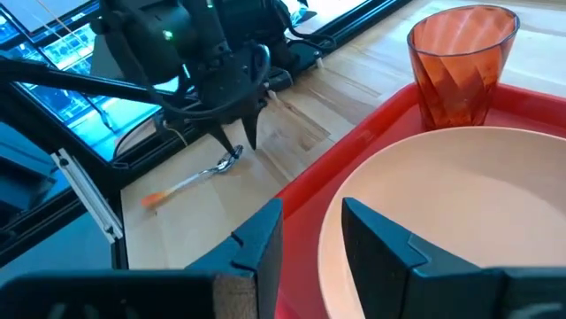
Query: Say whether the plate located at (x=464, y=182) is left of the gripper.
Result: no
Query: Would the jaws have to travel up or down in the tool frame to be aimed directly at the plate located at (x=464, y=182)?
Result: Shift down.
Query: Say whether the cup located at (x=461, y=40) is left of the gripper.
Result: no
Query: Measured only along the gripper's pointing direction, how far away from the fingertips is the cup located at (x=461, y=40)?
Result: 8.8 inches from the fingertips.
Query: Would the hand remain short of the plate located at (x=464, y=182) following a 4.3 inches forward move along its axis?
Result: yes
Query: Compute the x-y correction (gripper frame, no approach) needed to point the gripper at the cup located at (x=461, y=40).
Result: It's 6.7 inches right and 2.7 inches up in the gripper's frame.
